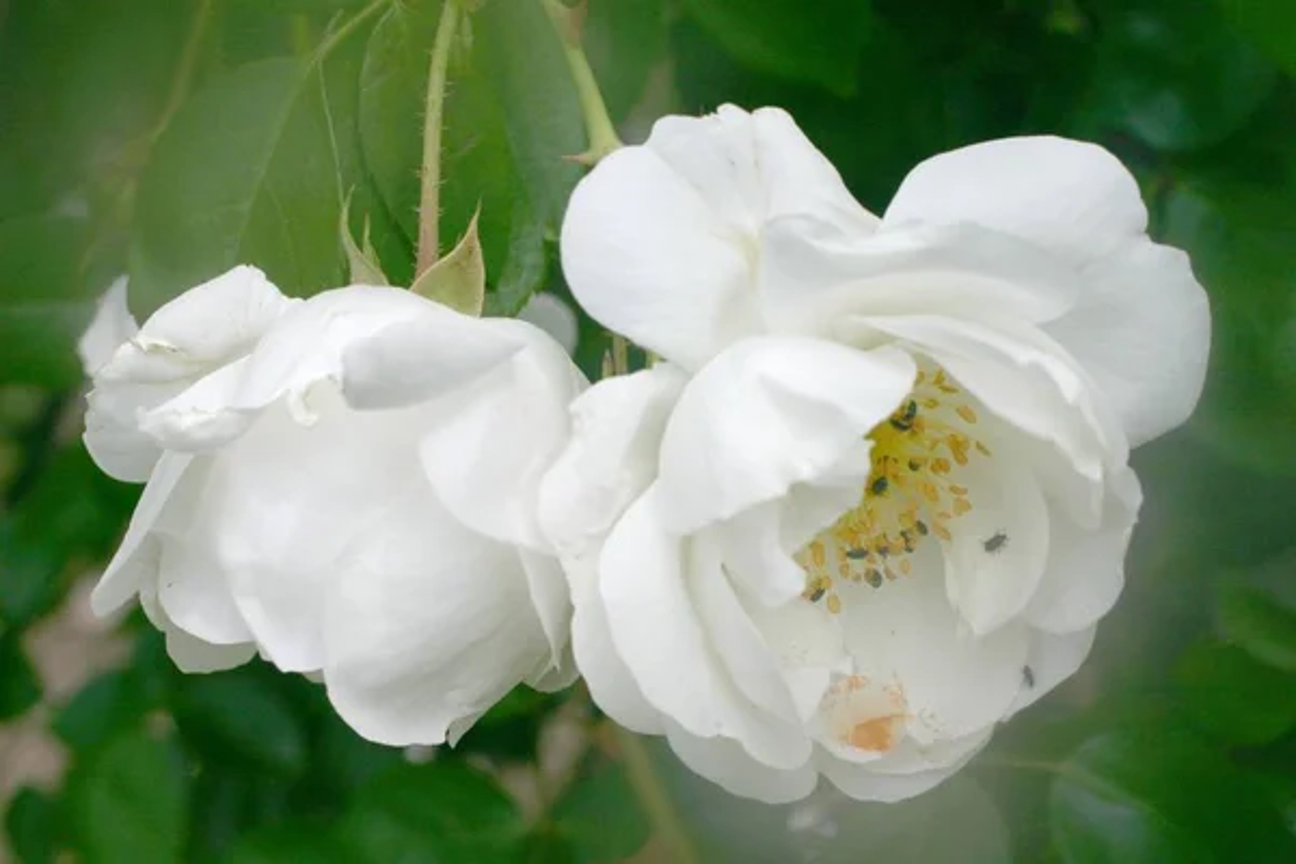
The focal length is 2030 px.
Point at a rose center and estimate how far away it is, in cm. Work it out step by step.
Location: (899, 493)
Edge pixels: (828, 608), (964, 394)
Size in the image = √((964 − 828)² + (608 − 394)²) = 254 px
True size ≈ 2.8 cm
Depth = focal length × true size / size in the image = 2030 × 2.8 / 254 = 22.4 cm
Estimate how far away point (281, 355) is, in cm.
19.6
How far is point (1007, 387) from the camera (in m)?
0.20
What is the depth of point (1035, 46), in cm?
29.9
